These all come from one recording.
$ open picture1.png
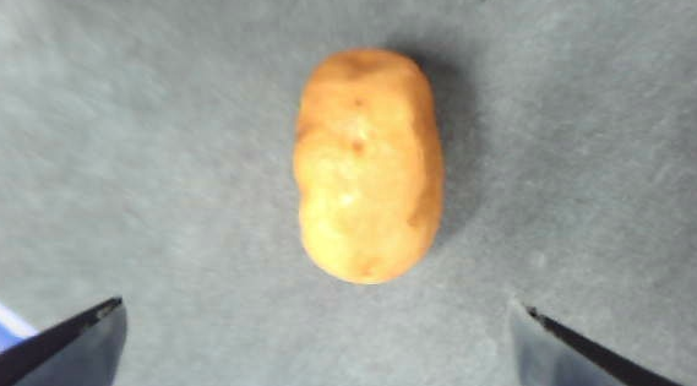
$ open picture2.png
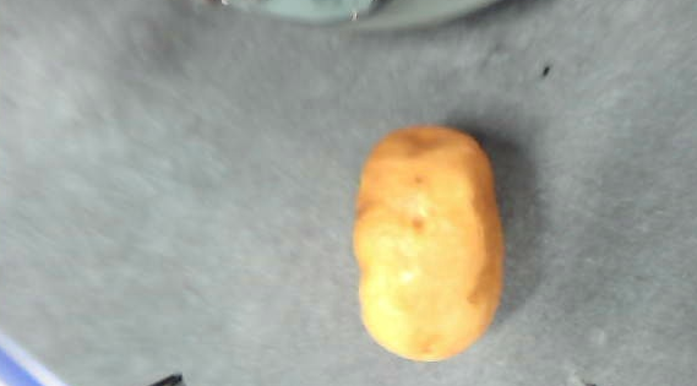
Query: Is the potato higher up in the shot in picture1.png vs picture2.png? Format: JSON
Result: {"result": "yes"}
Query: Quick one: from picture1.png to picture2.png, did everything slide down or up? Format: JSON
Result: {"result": "down"}
